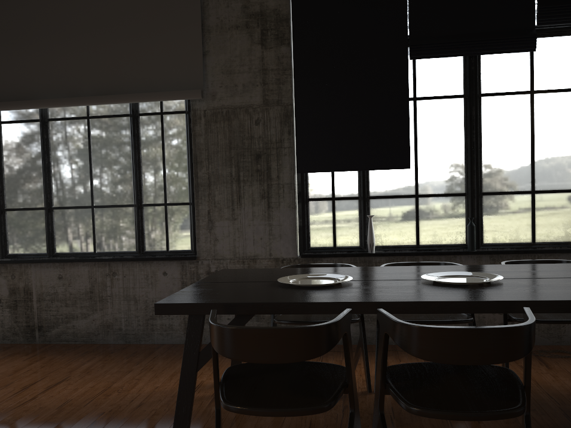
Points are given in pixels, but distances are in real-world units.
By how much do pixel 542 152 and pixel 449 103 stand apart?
1078 mm

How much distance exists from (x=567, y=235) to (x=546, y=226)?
228mm

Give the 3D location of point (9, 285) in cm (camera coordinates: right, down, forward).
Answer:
(-327, 85, 625)

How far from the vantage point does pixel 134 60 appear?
19.5ft

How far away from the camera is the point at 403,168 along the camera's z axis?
5663mm

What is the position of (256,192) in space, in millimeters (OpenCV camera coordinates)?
(-316, -233, 5846)

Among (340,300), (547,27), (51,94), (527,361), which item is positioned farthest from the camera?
(51,94)

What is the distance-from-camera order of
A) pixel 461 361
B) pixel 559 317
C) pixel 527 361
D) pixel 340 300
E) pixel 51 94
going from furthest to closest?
1. pixel 51 94
2. pixel 559 317
3. pixel 340 300
4. pixel 527 361
5. pixel 461 361

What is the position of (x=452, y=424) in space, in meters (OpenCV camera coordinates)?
(1.15, 1.45, 3.61)

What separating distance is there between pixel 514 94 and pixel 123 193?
4.42 m

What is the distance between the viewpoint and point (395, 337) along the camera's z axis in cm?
250

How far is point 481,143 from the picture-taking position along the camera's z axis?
5.63m

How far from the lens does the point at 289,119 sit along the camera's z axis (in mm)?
5782

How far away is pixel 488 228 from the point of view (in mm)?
5640

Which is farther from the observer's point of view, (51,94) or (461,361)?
(51,94)

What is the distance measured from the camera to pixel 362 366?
496 cm

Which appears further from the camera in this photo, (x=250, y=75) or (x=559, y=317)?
(x=250, y=75)

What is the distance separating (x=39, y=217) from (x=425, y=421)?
4.91m

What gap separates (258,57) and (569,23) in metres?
3.18

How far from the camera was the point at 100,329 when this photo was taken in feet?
20.1

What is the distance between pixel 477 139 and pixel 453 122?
0.30 m

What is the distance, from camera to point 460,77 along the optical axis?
564cm

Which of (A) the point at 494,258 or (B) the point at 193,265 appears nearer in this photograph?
(A) the point at 494,258
